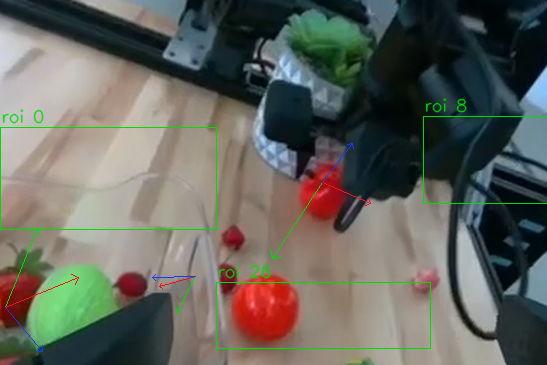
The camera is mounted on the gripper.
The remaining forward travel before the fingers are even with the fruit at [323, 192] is 0.40 m.
